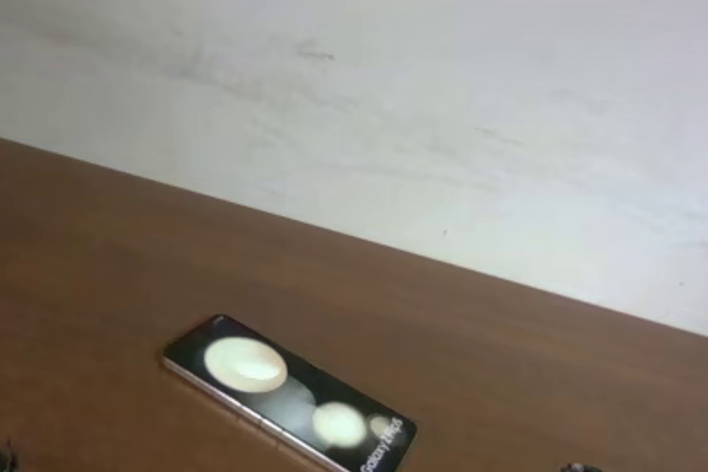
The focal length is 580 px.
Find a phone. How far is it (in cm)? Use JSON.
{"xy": [293, 401], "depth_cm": 36.8}
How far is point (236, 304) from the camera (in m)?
0.460
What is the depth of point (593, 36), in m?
0.513
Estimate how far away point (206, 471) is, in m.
0.313
